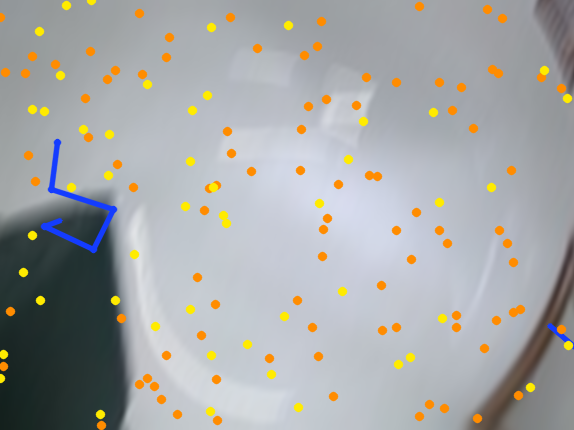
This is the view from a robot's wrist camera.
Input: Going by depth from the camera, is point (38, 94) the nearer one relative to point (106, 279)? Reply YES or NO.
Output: NO
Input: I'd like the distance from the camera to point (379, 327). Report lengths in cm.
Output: 18.2
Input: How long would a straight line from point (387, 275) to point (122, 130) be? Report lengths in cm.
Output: 6.1
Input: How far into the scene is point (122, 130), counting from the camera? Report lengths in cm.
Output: 18.1
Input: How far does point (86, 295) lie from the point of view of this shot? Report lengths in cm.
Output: 8.3
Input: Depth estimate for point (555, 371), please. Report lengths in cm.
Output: 16.9
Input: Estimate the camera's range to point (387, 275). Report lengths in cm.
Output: 18.5
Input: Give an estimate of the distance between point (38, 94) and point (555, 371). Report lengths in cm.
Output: 11.2
